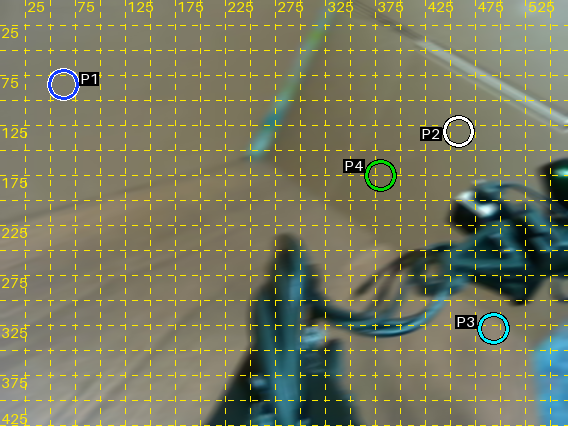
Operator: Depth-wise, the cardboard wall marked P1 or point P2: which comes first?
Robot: The cardboard wall marked P1.
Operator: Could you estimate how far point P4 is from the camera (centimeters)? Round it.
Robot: 105 cm.
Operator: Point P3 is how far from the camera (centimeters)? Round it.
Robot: 96 cm.
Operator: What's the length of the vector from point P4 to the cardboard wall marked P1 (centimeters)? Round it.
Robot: 72 cm.
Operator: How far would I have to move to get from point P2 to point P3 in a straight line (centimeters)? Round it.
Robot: 44 cm.
